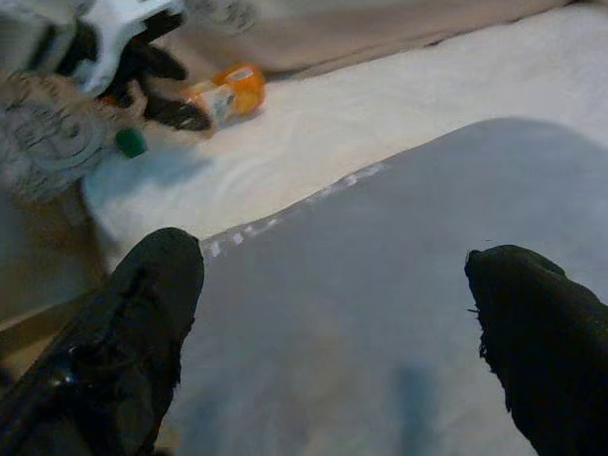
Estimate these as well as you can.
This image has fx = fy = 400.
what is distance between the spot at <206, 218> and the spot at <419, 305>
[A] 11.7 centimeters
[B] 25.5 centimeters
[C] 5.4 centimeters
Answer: B
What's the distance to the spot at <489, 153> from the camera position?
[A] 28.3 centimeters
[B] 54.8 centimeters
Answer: A
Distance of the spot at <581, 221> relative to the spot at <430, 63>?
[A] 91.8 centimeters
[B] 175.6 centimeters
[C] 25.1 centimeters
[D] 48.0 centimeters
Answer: D
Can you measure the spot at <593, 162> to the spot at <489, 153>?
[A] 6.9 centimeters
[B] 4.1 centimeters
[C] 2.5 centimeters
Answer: A
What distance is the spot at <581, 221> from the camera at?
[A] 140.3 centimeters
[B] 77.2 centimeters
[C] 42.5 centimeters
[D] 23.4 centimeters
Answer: D
